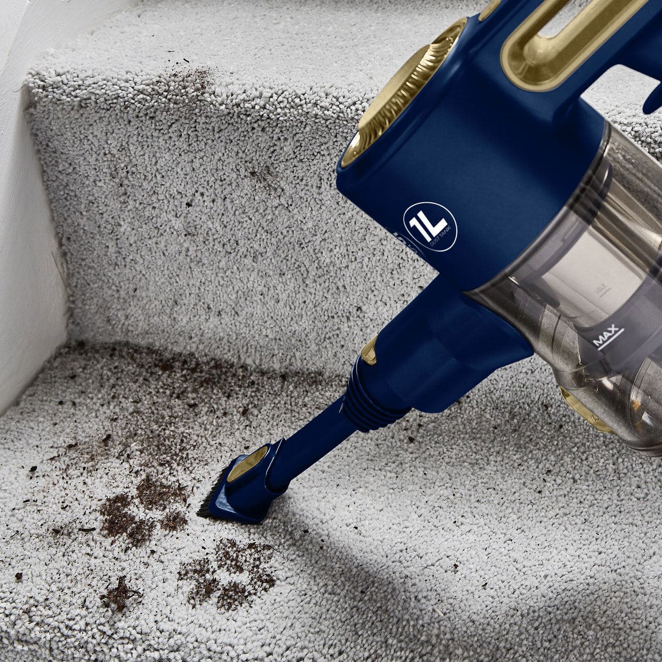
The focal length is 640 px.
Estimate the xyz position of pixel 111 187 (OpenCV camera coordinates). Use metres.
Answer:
(-0.25, -0.16, 0.72)

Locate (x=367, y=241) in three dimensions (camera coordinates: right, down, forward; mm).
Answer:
(40, -99, 704)

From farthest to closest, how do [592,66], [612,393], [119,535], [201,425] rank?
[201,425]
[119,535]
[612,393]
[592,66]

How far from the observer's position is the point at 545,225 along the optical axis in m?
0.34

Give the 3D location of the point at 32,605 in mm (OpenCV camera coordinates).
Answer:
(-263, 243, 561)

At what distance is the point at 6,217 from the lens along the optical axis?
0.67 metres

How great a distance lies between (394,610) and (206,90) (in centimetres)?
54

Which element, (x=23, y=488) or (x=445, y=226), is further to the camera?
(x=23, y=488)

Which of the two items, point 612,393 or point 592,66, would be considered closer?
point 592,66

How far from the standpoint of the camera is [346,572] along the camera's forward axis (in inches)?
23.5

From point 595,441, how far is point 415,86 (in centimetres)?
51

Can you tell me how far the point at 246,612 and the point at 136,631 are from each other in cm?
9

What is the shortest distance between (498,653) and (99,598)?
35 centimetres

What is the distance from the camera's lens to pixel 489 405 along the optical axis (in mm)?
750

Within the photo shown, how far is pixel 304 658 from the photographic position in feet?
1.74

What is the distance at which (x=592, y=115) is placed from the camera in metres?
0.36

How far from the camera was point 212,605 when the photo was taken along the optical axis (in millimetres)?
566

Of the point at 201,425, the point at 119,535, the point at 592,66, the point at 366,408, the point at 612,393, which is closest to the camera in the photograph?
the point at 592,66

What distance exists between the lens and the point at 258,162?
0.67 meters

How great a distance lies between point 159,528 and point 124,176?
0.38 meters

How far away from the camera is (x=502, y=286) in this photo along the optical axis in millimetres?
380

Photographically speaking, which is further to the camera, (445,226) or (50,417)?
(50,417)

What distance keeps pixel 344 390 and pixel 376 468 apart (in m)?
0.12
